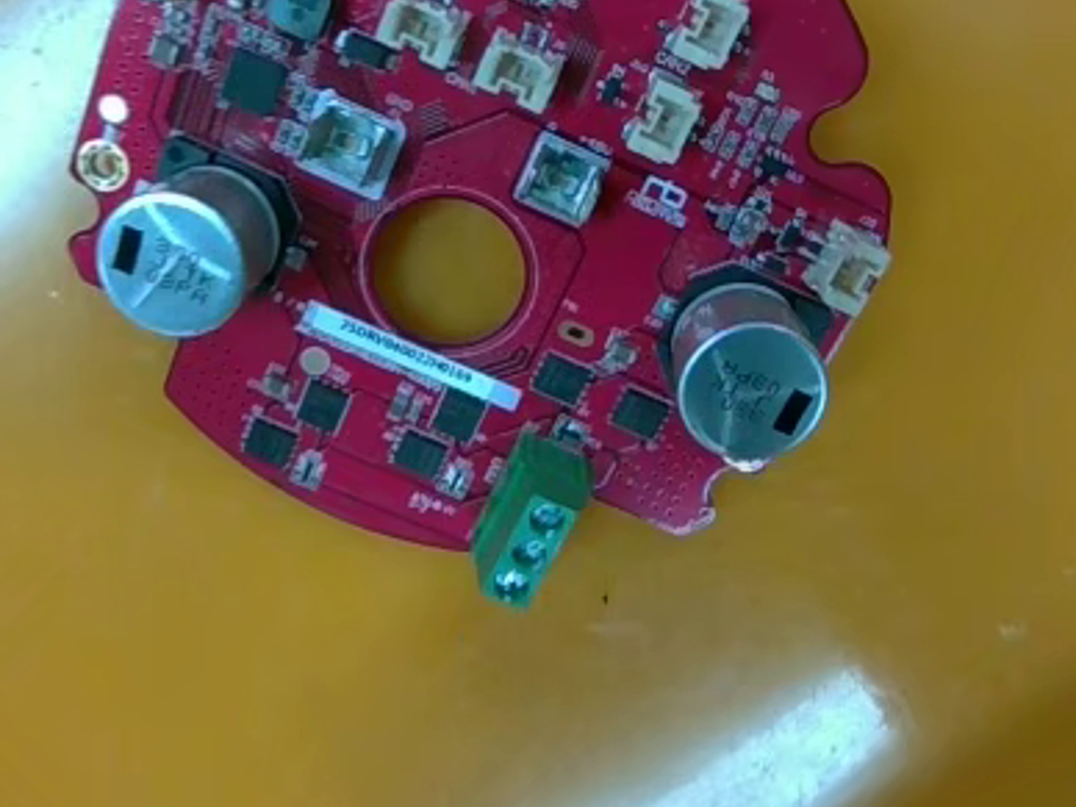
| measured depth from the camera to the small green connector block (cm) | 12 |
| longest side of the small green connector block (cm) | 2 |
